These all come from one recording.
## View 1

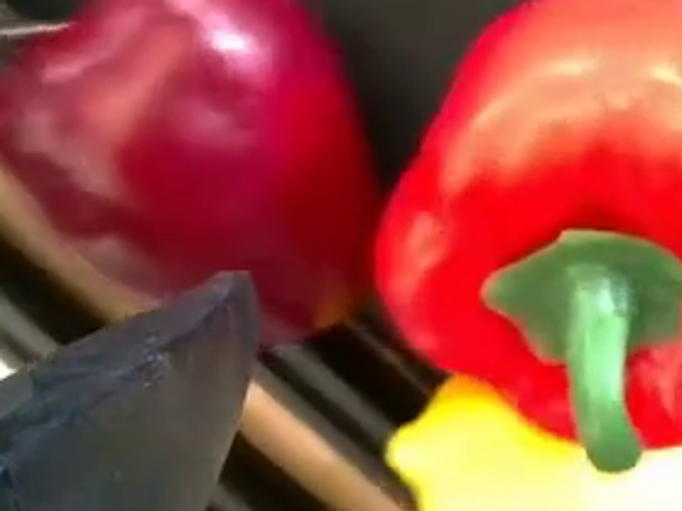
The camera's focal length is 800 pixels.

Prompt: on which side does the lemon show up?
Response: Right

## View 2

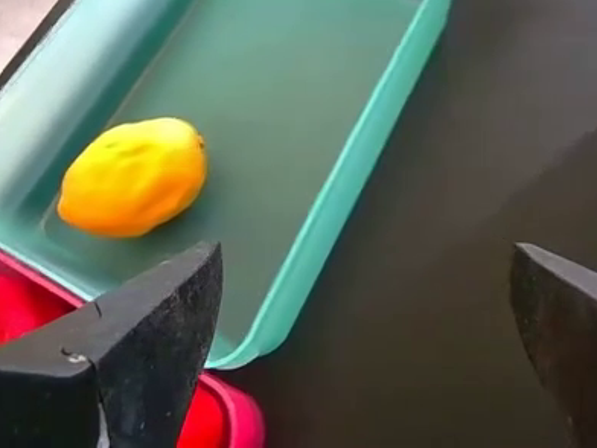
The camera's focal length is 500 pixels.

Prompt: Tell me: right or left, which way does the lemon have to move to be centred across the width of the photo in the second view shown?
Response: Right

